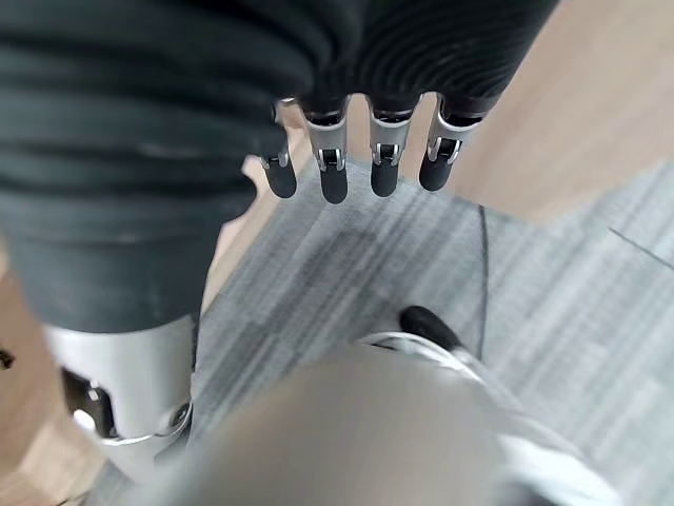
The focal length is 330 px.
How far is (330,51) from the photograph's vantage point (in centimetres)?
6.2

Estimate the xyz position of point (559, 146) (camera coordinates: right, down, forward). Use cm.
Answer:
(24.5, -12.5, 34.0)

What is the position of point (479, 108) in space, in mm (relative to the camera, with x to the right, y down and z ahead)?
(47, -48, 99)

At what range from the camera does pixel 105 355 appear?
0.214 ft

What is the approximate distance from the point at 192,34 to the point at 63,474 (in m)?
0.840

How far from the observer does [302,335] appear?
64.0 centimetres

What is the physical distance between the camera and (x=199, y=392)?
66.2cm

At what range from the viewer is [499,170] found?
43.3 cm

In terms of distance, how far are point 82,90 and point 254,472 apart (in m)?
0.121

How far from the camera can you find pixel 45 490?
0.605 metres

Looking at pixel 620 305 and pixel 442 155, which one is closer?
pixel 442 155

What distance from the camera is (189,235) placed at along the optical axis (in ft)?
0.197

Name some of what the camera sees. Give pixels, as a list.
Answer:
- floor [526,294]

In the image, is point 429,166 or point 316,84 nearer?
point 316,84

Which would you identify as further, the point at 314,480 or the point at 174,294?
the point at 314,480

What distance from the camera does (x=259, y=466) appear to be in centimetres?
11.9

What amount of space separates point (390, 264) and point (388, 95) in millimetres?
552

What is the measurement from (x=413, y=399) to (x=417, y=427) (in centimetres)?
1.5
